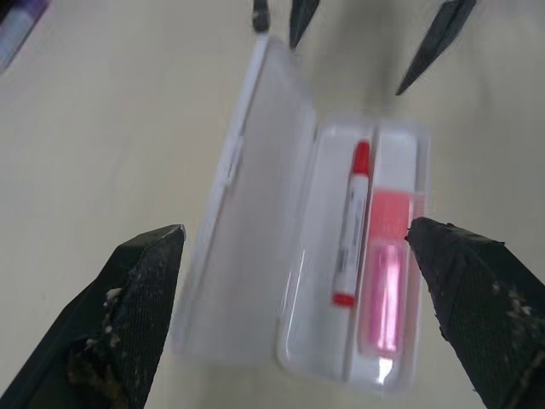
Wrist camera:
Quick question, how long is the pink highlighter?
0.108m
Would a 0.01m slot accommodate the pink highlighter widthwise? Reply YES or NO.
NO
